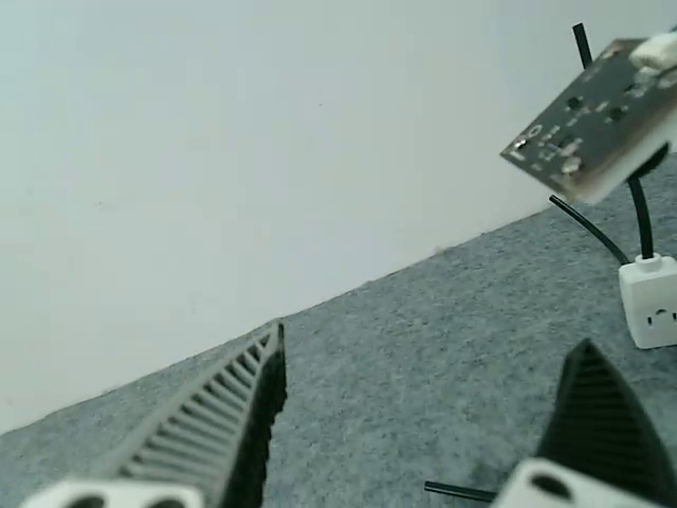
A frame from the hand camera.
| depth of the spot at pixel 648,483 | 7.3 cm |
| true distance the spot at pixel 104,118 to the spot at pixel 180,360 | 24.7 cm |
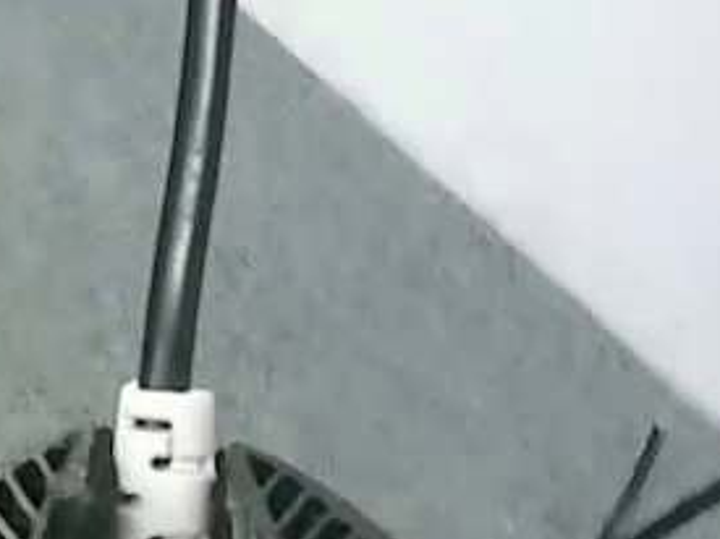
| depth of the spot at pixel 401,270 | 48.2 cm |
| true distance the spot at pixel 640,215 to the spot at pixel 543,221 | 4.3 cm |
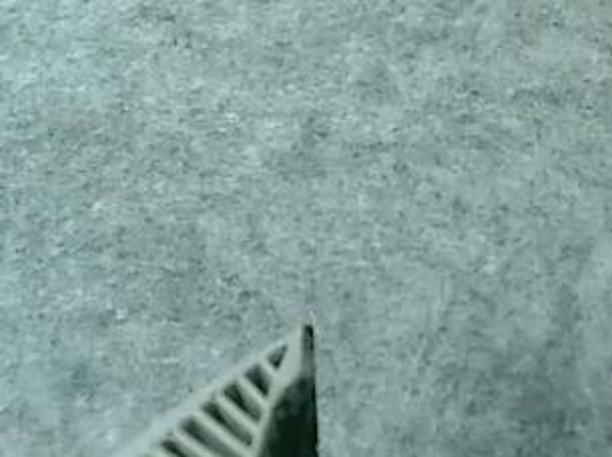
| depth of the spot at pixel 279,337 | 21.0 cm |
| true distance the spot at pixel 416,187 to the spot at pixel 49,359 | 9.4 cm |
